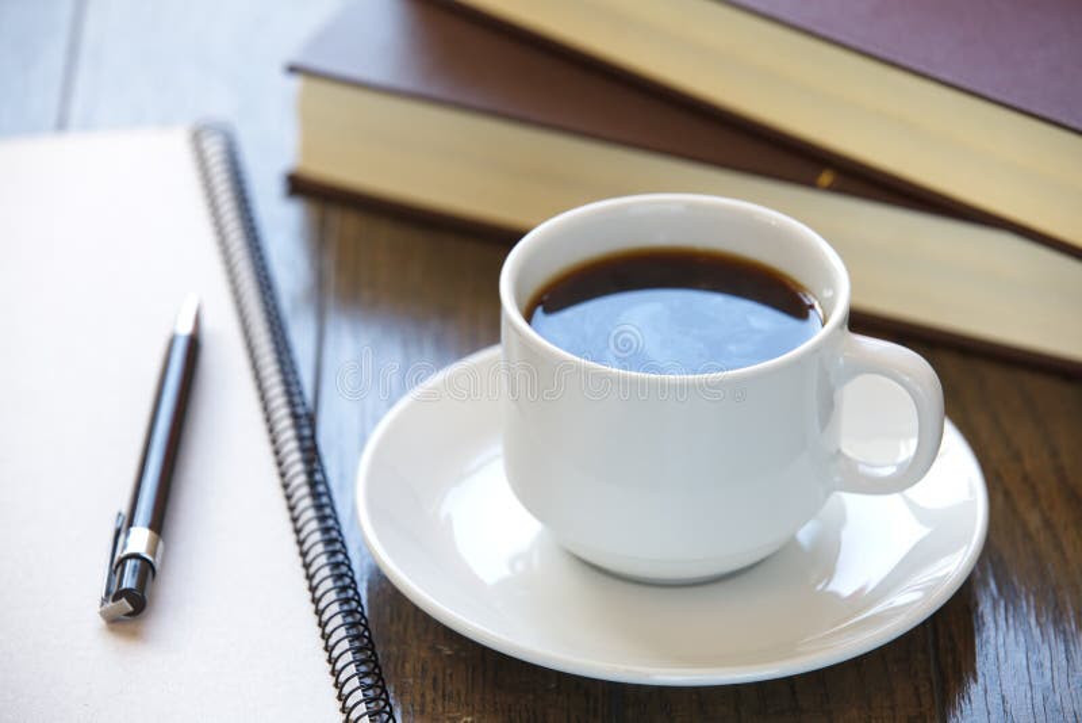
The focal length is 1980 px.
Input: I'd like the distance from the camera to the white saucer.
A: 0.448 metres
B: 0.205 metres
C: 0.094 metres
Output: A: 0.448 metres
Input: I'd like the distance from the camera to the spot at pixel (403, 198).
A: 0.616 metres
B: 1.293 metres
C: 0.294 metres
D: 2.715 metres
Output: A: 0.616 metres
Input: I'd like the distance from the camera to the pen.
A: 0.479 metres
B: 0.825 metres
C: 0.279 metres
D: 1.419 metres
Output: A: 0.479 metres
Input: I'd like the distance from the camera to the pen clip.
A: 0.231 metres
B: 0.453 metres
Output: B: 0.453 metres
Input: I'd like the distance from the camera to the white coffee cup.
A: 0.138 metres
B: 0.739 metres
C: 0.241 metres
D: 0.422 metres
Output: D: 0.422 metres
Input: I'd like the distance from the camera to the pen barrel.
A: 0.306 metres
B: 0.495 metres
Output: B: 0.495 metres
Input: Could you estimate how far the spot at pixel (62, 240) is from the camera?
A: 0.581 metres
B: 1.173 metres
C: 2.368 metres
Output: A: 0.581 metres
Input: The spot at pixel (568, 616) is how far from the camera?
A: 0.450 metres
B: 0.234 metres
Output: A: 0.450 metres
